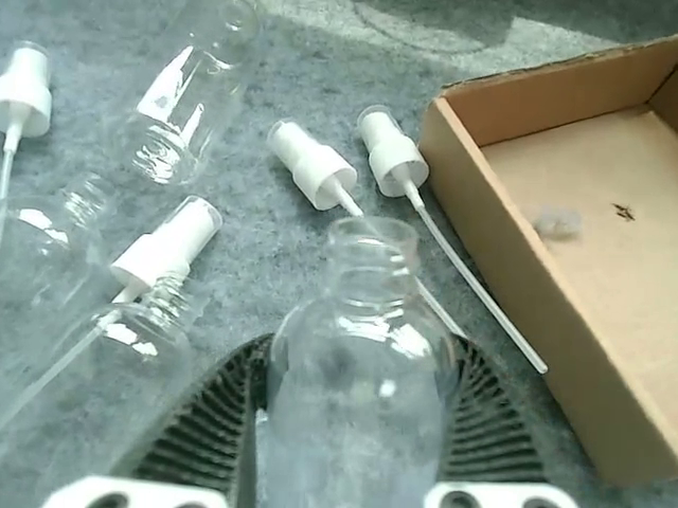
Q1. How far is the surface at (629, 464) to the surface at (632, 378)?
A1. 2.9 centimeters.

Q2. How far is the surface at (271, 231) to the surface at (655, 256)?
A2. 16.7 centimeters.

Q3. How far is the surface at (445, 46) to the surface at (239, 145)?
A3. 13.5 centimeters.

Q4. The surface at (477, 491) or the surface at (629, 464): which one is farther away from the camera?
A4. The surface at (629, 464).

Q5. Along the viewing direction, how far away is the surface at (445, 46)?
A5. 27.2 centimeters.

